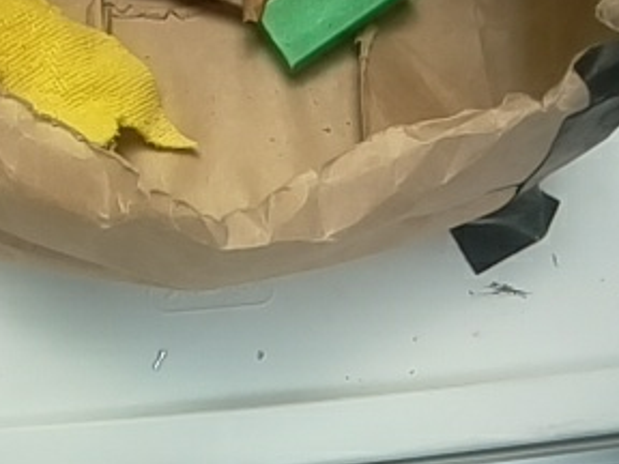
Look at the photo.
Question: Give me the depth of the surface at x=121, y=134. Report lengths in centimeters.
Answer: 26.9 centimeters.

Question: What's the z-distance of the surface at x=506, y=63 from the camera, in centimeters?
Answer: 30.8 centimeters.

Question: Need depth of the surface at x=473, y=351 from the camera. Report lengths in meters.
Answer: 0.293 meters.

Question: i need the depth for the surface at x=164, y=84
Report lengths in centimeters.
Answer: 28.5 centimeters.

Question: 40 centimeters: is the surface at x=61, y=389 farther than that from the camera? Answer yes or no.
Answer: No.

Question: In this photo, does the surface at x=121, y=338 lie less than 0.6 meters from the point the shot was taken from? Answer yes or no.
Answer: Yes.

